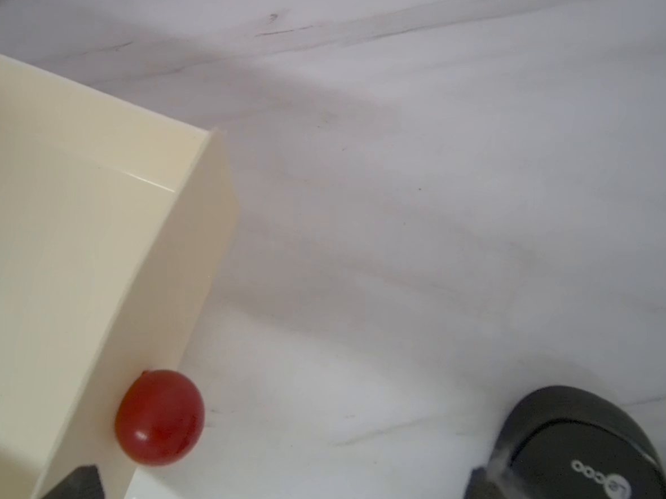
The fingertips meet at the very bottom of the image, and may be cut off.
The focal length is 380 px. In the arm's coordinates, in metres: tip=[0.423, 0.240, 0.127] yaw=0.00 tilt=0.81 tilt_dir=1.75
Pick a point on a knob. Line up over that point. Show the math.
Knob: pixel (158, 418)
Where the gripper would land: (321, 452)
Offset right in the picture ≈ -0.049 m
Offset up in the picture ≈ 0.016 m
Picture right, in the arm's axes = (cos(yaw), sin(yaw)) = (cos(0.00), sin(0.00)) = (1.000, 0.000)
Picture up, in the arm's axes = (-sin(yaw), cos(yaw)) = (0.000, 1.000)
Move = offset right × picture right + offset up × picture up = -0.049 × (1.000, 0.000) + 0.016 × (0.000, 1.000) = (-0.049, 0.016) m
Goal = tip + move = (0.423, 0.240) + (-0.049, 0.016) = (0.374, 0.256) m
Length of the move = √((-0.049)² + 0.016²) = 0.052 m
Already lined up (within 0.02 m)? 0.052 ≥ 0.02, so no
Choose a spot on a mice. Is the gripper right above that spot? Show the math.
Mice: pixel (583, 450)
Where the gripper would land: (321, 452)
Offset right in the picture ≈ 0.110 m
Offset up in the picture ≈ 0.006 m
Picture right, in the arm's axes = (cos(yaw), sin(yaw)) = (cos(0.00), sin(0.00)) = (1.000, 0.000)
Picture up, in the arm's axes = (-sin(yaw), cos(yaw)) = (0.000, 1.000)
Move = offset right × picture right + offset up × picture up = 0.110 × (1.000, 0.000) + 0.006 × (0.000, 1.000) = (0.110, 0.006) m
Goal = tip + move = (0.423, 0.240) + (0.110, 0.006) = (0.533, 0.246) m
Length of the move = √(0.110² + 0.006²) = 0.110 m
Lined up (within 0.02 m)? 0.110 ≥ 0.02, so no
